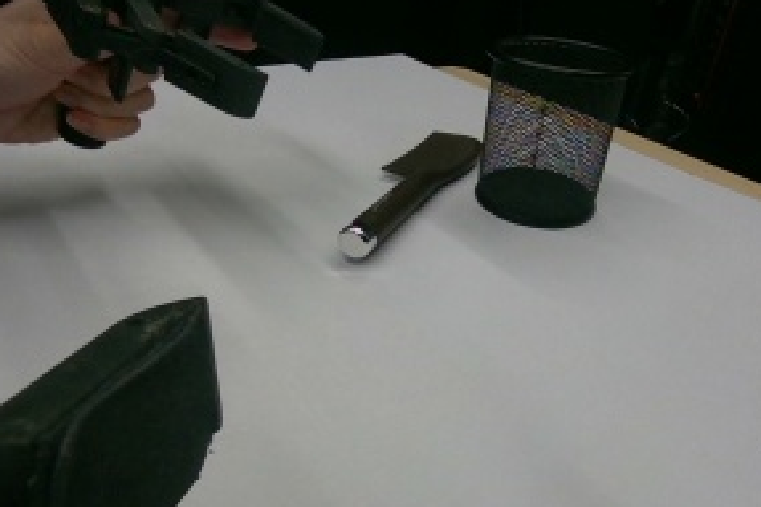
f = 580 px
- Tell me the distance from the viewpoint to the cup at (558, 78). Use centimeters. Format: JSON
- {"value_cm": 31.9}
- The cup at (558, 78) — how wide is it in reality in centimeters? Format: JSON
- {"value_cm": 7.8}
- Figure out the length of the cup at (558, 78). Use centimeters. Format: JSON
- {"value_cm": 12.0}
